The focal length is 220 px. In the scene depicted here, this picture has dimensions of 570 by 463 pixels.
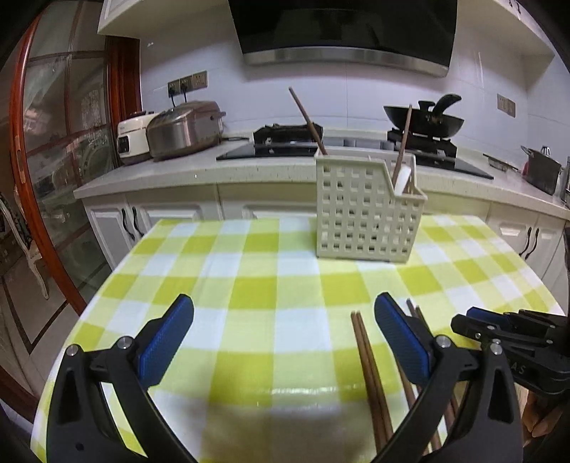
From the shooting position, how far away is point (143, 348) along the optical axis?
0.062 m

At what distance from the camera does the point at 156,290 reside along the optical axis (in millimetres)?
269

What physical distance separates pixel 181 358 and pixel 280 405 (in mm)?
111

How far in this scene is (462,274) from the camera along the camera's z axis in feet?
0.835

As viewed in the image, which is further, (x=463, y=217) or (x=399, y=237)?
(x=463, y=217)

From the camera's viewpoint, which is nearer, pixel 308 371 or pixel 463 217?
pixel 308 371

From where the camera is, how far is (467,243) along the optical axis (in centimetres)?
32.0

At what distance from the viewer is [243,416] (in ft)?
0.438

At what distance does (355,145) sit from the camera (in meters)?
0.490

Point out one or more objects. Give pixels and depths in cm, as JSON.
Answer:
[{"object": "cream perforated utensil basket", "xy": [364, 214], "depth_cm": 27.0}, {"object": "black wok", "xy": [424, 121], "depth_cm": 48.9}, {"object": "kitchen counter", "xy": [178, 174], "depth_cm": 50.3}, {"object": "white spoon", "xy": [404, 179], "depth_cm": 27.8}]

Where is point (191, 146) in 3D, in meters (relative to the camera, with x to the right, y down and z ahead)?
(-0.344, -0.328, 0.720)

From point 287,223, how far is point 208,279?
0.191 meters

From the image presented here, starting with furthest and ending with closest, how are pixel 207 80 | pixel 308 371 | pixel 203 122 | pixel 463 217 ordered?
pixel 207 80
pixel 203 122
pixel 463 217
pixel 308 371

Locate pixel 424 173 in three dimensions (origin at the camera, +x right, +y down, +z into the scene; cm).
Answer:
(29.9, -13.1, 38.8)

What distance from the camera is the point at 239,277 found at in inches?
11.55

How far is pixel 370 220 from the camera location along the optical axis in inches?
10.56

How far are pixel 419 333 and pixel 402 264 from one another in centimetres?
25.2

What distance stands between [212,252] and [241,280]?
9.1 cm
